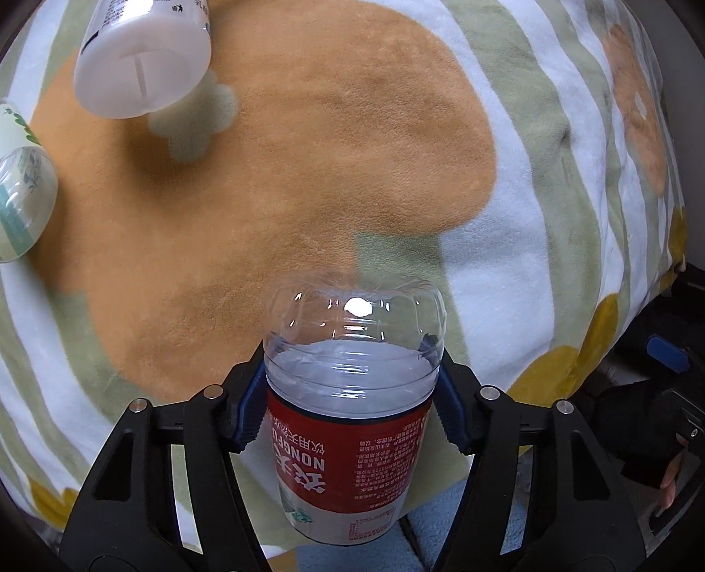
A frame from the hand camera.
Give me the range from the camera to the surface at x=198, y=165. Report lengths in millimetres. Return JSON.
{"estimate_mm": 93}

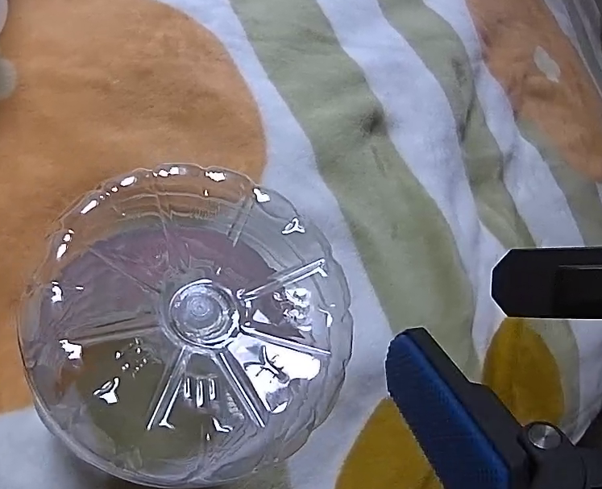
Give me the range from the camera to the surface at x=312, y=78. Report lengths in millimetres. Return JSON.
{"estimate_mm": 282}

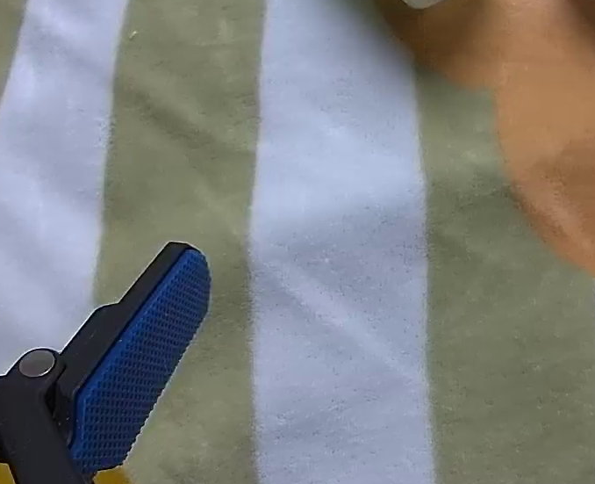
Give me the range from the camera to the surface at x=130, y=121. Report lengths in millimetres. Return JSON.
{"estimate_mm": 234}

